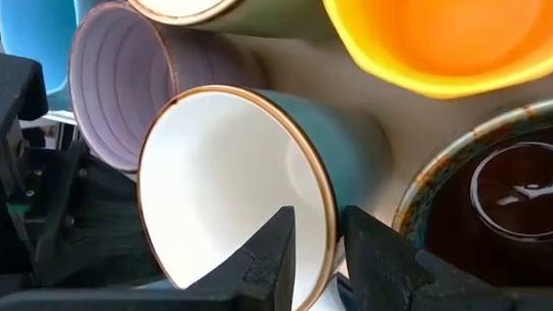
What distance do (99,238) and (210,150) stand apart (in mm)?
65

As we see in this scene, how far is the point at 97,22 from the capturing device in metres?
0.177

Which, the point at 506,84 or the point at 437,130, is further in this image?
the point at 437,130

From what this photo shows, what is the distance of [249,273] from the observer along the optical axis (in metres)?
0.064

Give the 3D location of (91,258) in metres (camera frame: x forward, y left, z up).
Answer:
(0.158, 0.087, -0.048)

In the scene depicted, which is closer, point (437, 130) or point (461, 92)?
point (461, 92)

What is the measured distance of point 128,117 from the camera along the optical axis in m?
0.210

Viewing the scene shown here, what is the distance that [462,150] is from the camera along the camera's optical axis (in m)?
0.094

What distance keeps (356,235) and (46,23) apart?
250mm

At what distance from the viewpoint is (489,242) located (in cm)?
17.0

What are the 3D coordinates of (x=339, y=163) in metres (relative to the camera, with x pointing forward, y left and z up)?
(0.115, -0.022, -0.003)

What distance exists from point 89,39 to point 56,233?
4.18 inches

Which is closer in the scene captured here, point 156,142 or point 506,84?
point 506,84

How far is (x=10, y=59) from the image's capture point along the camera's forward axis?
11.8 centimetres

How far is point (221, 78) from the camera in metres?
0.188

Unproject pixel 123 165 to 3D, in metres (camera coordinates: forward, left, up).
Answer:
(0.186, 0.084, -0.006)

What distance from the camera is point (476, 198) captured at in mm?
179

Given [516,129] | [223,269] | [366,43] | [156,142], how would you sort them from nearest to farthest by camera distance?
[223,269], [516,129], [366,43], [156,142]

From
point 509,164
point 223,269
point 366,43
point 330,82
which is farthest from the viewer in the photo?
point 330,82

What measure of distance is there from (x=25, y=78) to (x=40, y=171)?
42 mm

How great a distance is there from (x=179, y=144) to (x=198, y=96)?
0.029 meters

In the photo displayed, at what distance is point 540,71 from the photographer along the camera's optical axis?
8.7cm
